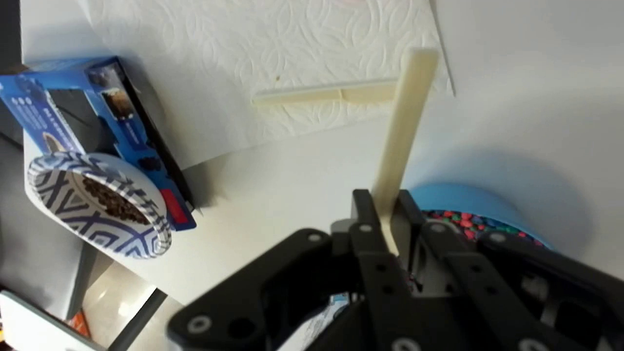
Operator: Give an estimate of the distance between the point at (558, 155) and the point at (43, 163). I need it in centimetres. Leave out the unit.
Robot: 41.7
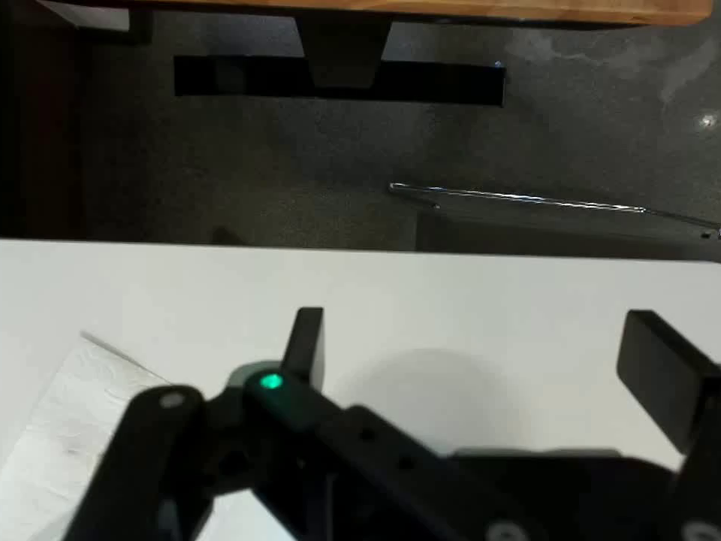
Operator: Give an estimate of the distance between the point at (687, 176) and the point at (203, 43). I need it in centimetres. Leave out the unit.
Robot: 113.2
